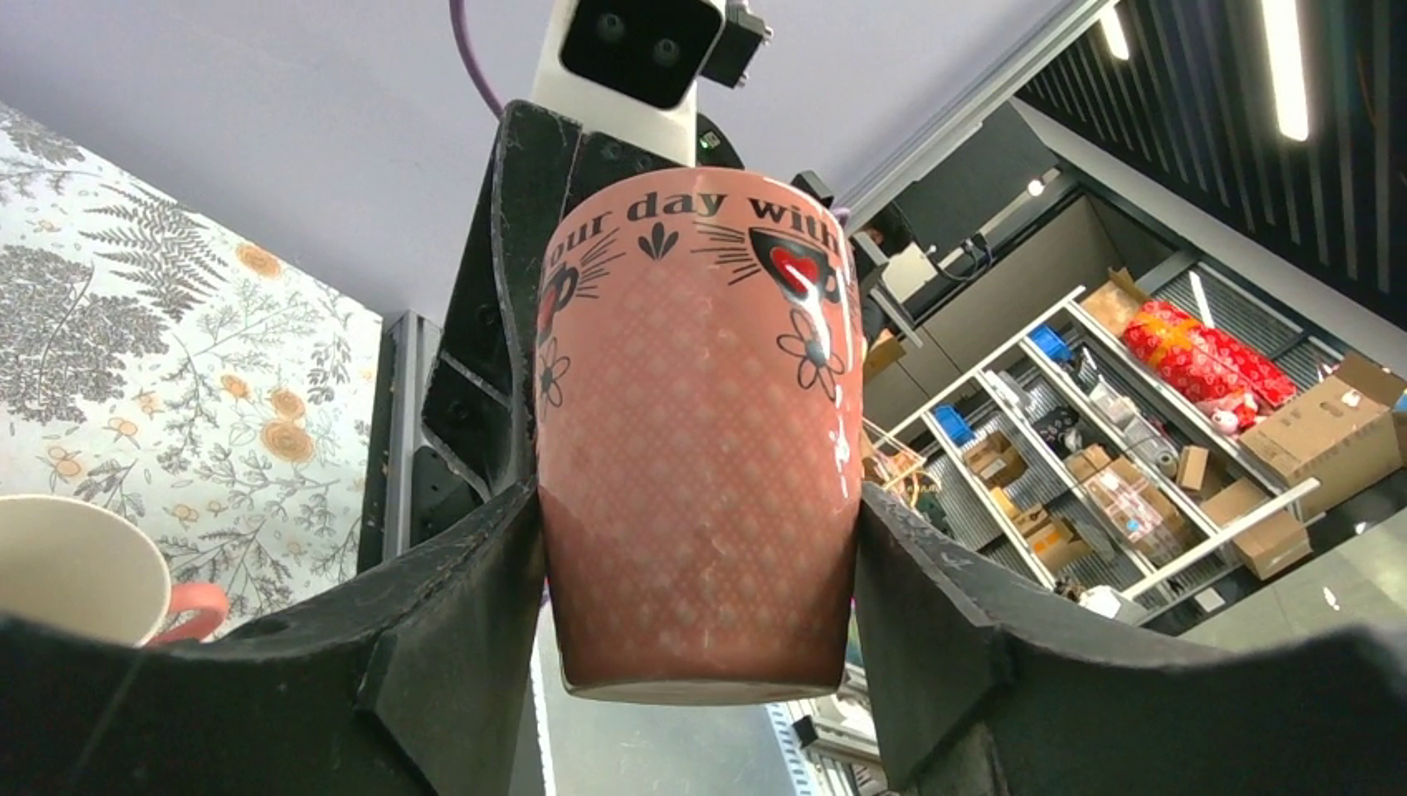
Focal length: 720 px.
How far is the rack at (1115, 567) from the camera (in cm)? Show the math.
True size ≈ 161.2 cm
Edge pixels: (967, 371), (1218, 578)
Apparent size = √((1218 - 967)² + (578 - 371)²) = 325 px
Depth = focal length · true size / apparent size = 720 · 161.2 / 325 = 357.1 cm
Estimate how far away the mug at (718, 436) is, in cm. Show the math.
True size ≈ 5.6 cm
Edge pixels: (538, 436), (858, 436)
Apparent size = 858 - 538 = 320 px
Depth = focal length · true size / apparent size = 720 · 5.6 / 320 = 12.6 cm
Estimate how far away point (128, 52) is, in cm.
56.4
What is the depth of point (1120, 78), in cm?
372.2
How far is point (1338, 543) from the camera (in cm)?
306.8
